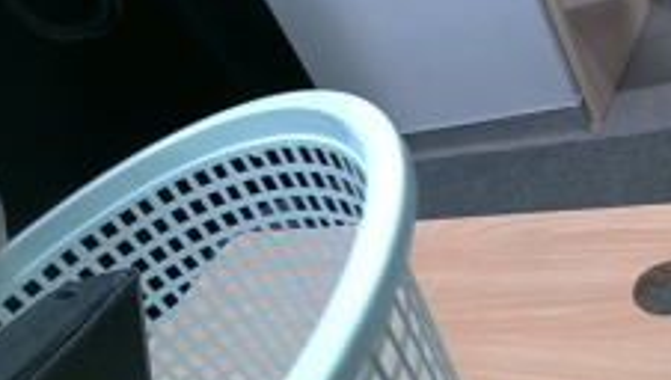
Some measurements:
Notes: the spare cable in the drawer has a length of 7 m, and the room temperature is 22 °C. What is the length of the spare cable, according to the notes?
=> 7 m
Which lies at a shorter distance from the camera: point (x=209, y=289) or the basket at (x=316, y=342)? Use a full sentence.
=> When point (x=209, y=289) and the basket at (x=316, y=342) are compared by distance to the camera, the closer is the basket at (x=316, y=342).
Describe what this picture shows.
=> A pale blue-green plastic basket with square holes is seen up close in front of a light wood surface, with a dark area, a pale panel and grey flooring behind it.
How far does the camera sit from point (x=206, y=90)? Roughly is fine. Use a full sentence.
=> The scene depth at point (x=206, y=90) is 180 centimeters.
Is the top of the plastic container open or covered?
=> The top is open.
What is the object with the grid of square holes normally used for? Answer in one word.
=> Storage
